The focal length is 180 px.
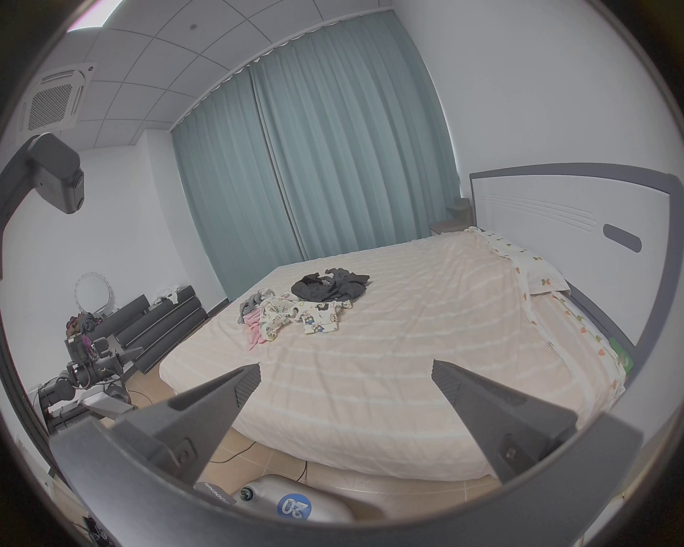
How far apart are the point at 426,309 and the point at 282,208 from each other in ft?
5.840

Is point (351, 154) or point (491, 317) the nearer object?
point (491, 317)

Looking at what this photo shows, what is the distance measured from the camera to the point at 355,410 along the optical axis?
37.7 centimetres

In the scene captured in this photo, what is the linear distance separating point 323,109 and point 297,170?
665 mm

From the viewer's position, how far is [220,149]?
1.718 m

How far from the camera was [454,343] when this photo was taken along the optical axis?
1.502 feet

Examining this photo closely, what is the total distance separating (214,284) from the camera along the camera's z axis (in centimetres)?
247.0

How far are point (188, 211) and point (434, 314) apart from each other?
3.173 meters

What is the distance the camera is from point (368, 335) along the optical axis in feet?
2.018

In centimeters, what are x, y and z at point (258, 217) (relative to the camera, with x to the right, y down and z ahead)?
(-96.9, -65.2, 198.4)

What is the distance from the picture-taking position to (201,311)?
7.129 feet

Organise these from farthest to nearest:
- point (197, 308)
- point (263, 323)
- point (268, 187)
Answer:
1. point (197, 308)
2. point (268, 187)
3. point (263, 323)

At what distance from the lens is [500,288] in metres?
0.499

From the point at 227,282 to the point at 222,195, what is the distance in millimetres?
1254

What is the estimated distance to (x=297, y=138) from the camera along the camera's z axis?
1.551m

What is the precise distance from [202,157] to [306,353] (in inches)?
107.99

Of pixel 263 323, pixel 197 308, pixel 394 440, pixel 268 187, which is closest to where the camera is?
pixel 394 440

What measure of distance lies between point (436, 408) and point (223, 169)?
2.721 meters

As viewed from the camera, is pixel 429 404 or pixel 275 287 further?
pixel 275 287

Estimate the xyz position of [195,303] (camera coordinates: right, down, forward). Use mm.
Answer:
(-2028, 419, 2127)

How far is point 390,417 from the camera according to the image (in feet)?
1.105

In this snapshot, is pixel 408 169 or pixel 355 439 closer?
pixel 355 439

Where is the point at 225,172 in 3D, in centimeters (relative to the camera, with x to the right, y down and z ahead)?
(-141.3, -122.4, 183.2)
